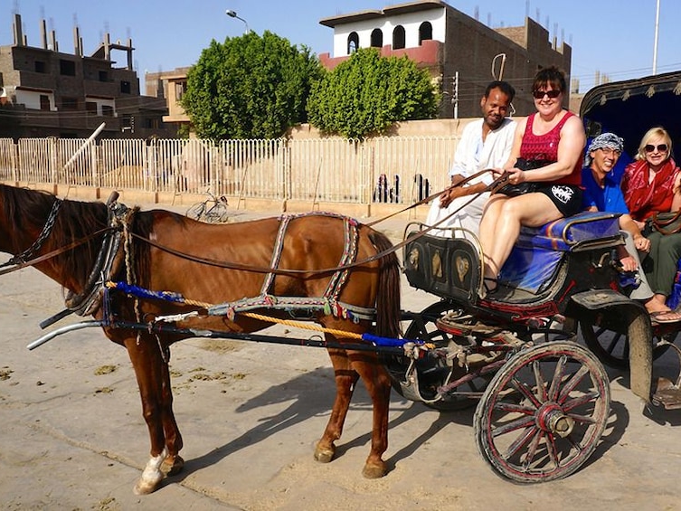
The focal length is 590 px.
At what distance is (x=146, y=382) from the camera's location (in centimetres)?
337

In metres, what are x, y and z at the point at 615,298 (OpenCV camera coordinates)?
(1.59, 0.25, 3.28)

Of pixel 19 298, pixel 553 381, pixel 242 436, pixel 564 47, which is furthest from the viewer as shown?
pixel 564 47

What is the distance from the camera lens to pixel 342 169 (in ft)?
52.0

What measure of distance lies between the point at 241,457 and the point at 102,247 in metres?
1.50

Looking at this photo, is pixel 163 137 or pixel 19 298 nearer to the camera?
pixel 19 298

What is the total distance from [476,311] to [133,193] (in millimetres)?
18518

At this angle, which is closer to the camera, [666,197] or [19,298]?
[666,197]

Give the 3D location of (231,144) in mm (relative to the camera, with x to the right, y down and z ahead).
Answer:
(-3259, -3336, 17867)

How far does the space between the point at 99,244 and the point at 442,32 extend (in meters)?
29.9

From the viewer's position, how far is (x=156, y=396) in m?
3.41

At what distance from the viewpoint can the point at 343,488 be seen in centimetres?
324

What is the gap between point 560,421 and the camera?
3135mm

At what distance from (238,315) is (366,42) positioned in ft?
109

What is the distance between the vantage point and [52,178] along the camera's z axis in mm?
23099

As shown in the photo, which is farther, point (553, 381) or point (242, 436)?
point (242, 436)

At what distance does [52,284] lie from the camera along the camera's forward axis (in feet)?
28.5

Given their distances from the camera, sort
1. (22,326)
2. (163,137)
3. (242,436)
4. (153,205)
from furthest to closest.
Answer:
(163,137)
(153,205)
(22,326)
(242,436)

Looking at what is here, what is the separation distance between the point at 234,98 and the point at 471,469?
20.0m

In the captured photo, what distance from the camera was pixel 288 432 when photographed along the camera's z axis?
3.96 metres

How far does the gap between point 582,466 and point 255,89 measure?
65.1 feet

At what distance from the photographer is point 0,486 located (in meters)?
3.38

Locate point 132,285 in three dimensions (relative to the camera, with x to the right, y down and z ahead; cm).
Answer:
(-111, 16, 324)
